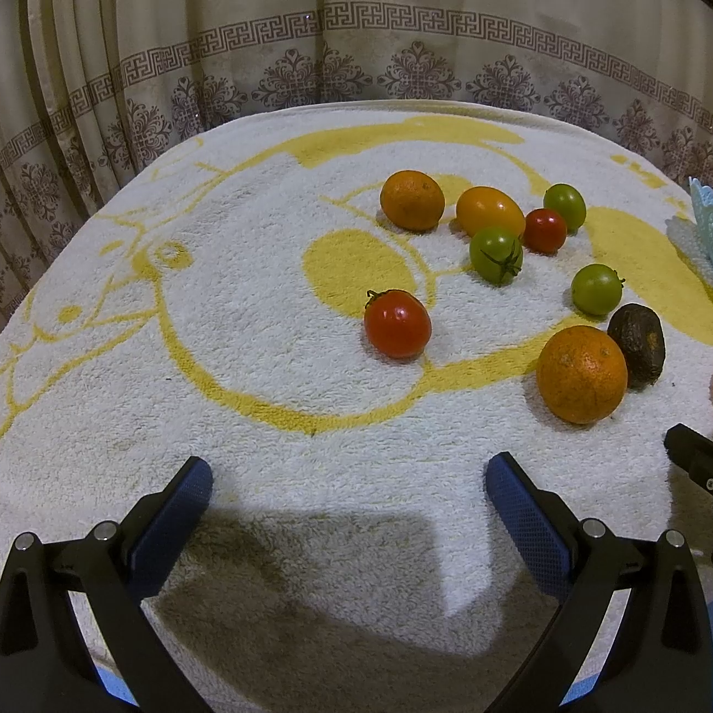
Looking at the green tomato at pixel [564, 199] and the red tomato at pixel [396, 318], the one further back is the green tomato.
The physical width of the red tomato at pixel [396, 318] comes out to 2.6 cm.
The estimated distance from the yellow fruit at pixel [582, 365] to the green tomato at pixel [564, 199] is 15.0 cm.
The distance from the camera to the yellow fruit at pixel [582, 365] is 9.8 cm.
